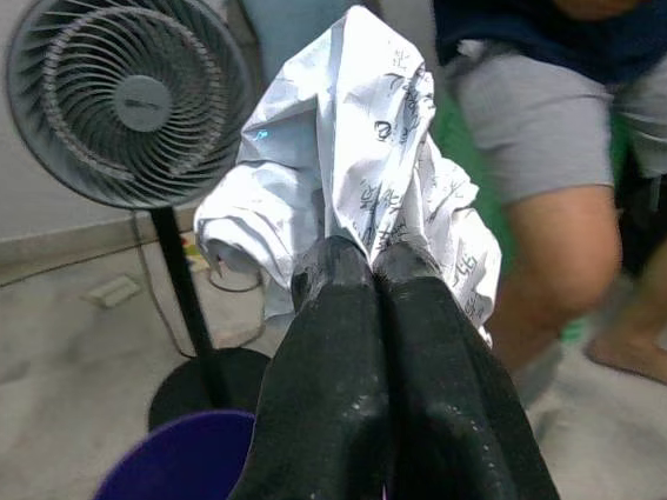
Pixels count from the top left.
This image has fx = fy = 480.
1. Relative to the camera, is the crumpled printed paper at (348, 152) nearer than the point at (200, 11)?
Yes
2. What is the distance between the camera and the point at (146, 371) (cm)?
Roughly 103.6 cm
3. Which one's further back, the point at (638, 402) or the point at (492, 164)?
The point at (638, 402)
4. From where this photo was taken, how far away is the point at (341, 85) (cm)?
Roughly 10.6 cm
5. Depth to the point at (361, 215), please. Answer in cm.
Roughly 10.3 cm
